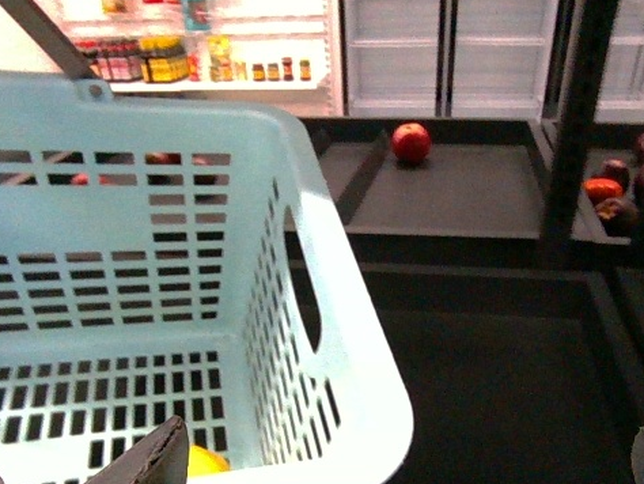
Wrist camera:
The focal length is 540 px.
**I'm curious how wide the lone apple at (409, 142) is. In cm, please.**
9.7 cm

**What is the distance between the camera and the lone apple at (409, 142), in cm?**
126.7 cm

